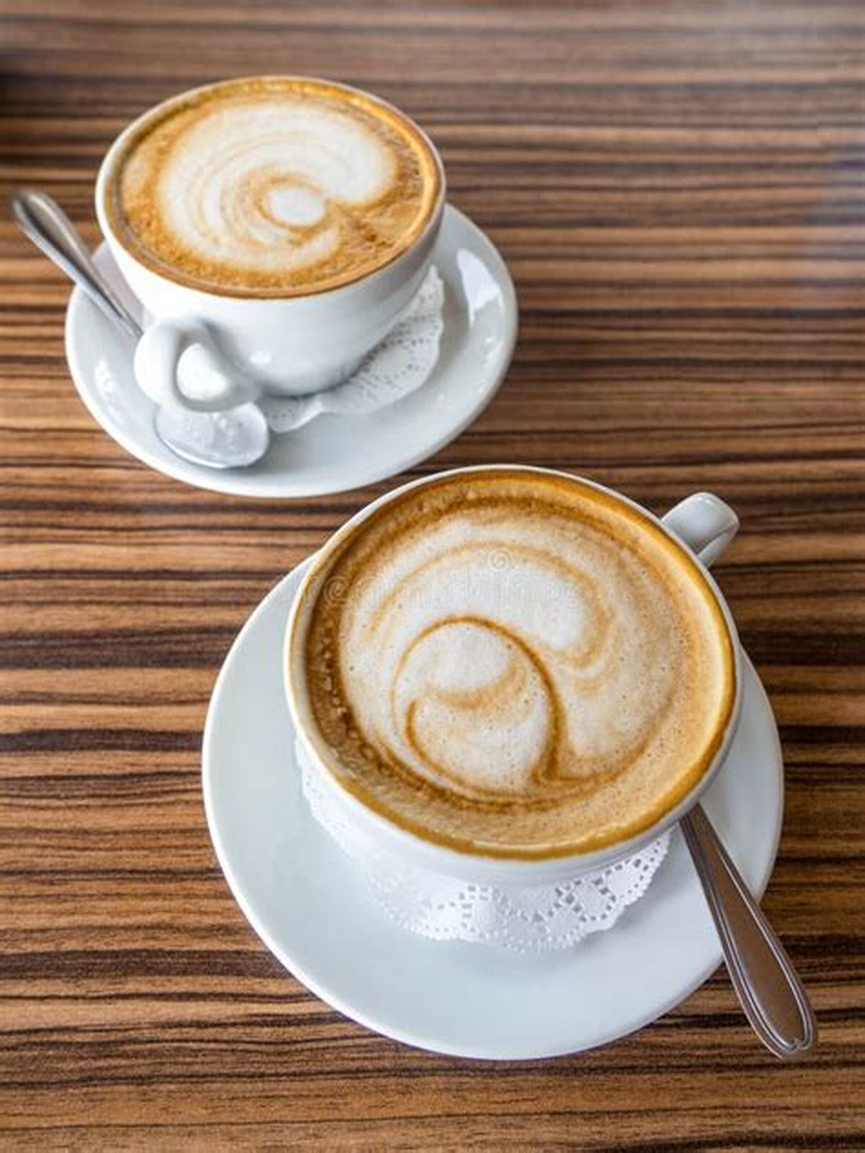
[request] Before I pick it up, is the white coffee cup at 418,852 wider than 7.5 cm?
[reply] yes
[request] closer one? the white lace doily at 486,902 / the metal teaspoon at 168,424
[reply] The closer one is the white lace doily.
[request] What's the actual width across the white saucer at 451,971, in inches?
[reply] Around 5.5 in, I'd say.
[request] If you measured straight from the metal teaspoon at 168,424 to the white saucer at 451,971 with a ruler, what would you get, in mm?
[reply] It comes to 214 mm.
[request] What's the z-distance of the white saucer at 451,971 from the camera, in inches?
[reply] I'd say 19.0 in.
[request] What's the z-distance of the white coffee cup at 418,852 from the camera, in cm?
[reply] The camera is 45.3 cm from the white coffee cup at 418,852.
